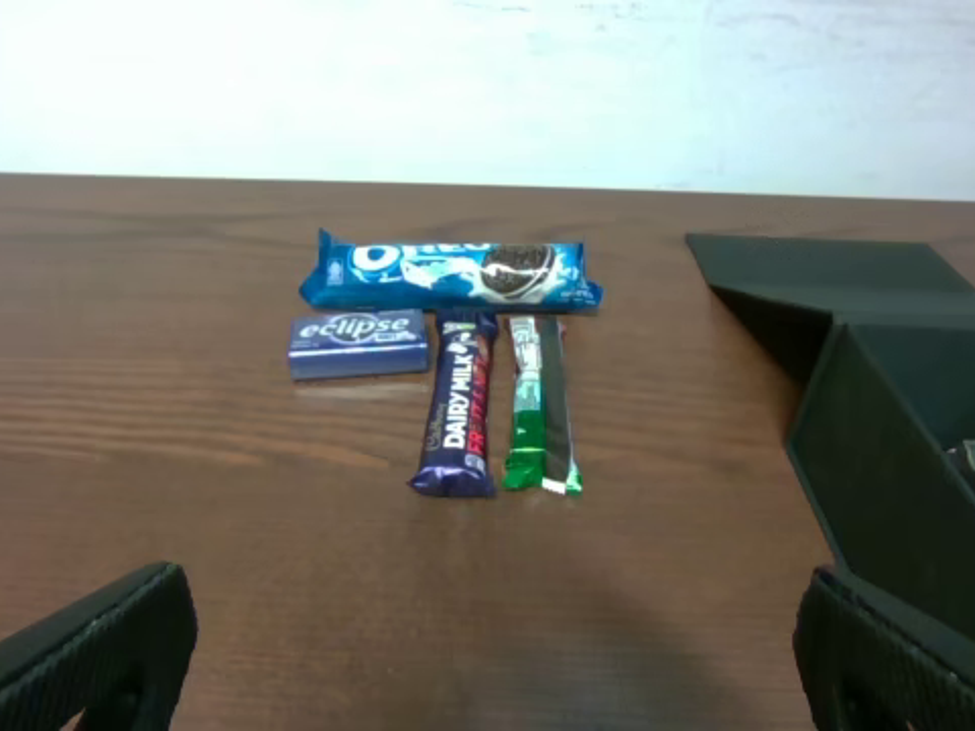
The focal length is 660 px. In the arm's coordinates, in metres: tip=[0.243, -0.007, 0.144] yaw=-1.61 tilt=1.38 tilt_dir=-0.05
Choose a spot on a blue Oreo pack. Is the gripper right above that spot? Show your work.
Blue Oreo pack: at (523, 277)
Going straight down, the gripper lands: below the image
Gap right in the image ≈ 0.024 m
Gap up in the image ≈ 0.304 m
Image right, in the arm's axes = (cos(yaw), sin(yaw)) = (cos(-1.61), sin(-1.61)) = (-0.039, -0.999)
Image up, in the arm's axes = (-sin(yaw), cos(yaw)) = (0.999, -0.039)
Move = gap right * image right + gap up * image up = 0.024 * (-0.039, -0.999) + 0.304 * (0.999, -0.039) = (0.303, -0.036) m
Target = tip + move = (0.243, -0.007) + (0.303, -0.036) = (0.546, -0.043) m
Length of the move = sqrt(0.303^2 + (-0.036)^2) = 0.305 m
Lined up (within 0.02 m)? 0.305 >= 0.02, so no
